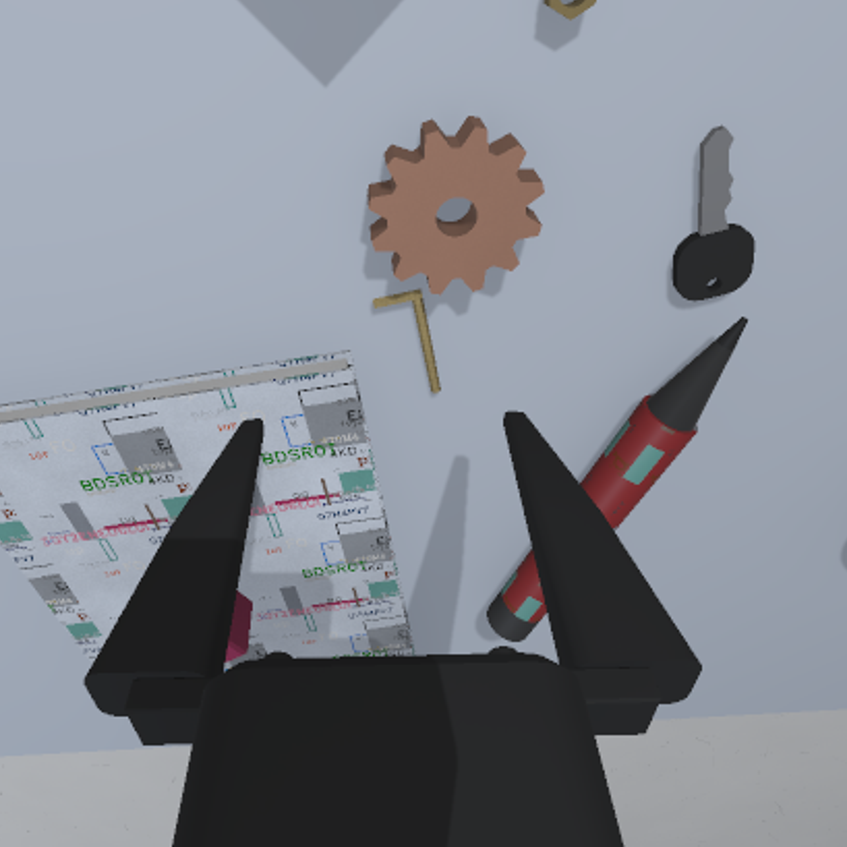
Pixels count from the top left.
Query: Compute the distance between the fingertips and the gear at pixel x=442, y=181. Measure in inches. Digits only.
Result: 2.4
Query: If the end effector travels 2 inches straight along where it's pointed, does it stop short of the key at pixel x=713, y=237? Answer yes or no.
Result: no
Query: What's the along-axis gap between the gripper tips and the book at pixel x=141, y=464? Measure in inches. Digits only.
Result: 0.6
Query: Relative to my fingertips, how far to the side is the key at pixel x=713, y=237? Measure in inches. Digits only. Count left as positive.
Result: -3.4
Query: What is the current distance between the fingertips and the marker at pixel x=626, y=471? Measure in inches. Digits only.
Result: 3.3
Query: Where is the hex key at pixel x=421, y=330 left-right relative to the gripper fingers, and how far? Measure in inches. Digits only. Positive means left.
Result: -0.4
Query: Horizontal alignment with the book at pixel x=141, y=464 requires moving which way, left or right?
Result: left
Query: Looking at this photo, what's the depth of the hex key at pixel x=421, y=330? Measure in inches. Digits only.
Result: 7.4
